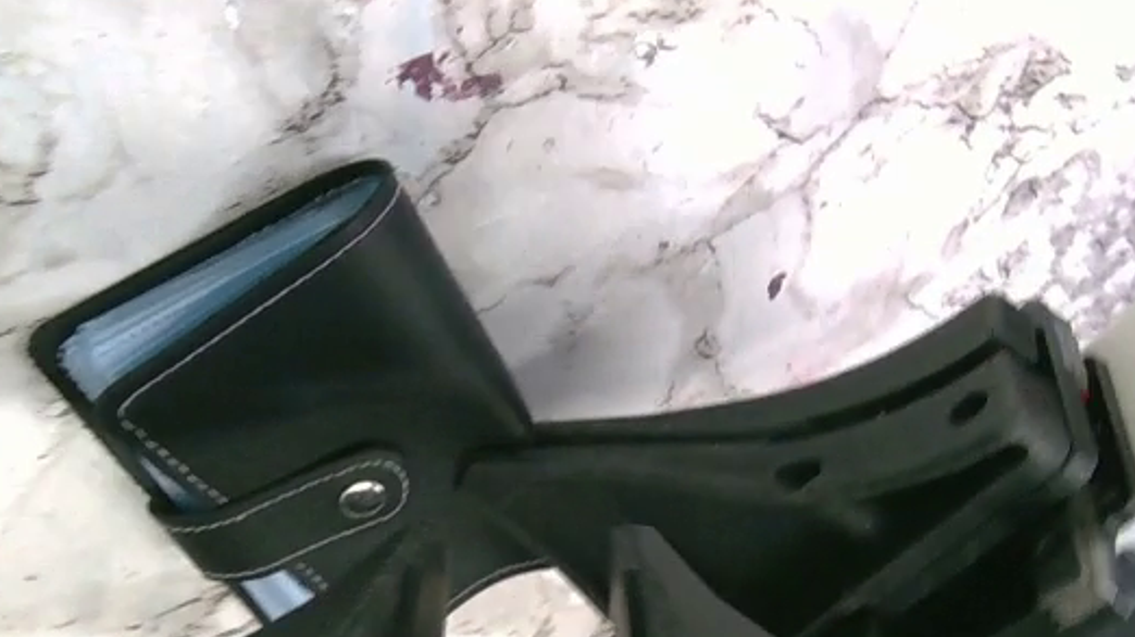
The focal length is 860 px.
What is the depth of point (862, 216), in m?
0.298
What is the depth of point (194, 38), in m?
0.146
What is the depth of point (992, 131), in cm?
32.4
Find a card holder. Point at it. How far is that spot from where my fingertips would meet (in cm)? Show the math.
Where the fingertips would meet: at (527, 542), depth ~ 14.9 cm
Card holder: at (290, 379), depth ~ 16.6 cm
Ahead = object depth - fingertip depth = 16.6 - 14.9 = 1.7 cm
Right of the fingertips ~ -4.7 cm
Down from the fingertips ~ -3.0 cm
Straight-line distance = sqrt(ahead**2 + right**2 + down**2) = sqrt(1.7**2 + (-4.7)**2 + (-3.0)**2) = 5.8 cm
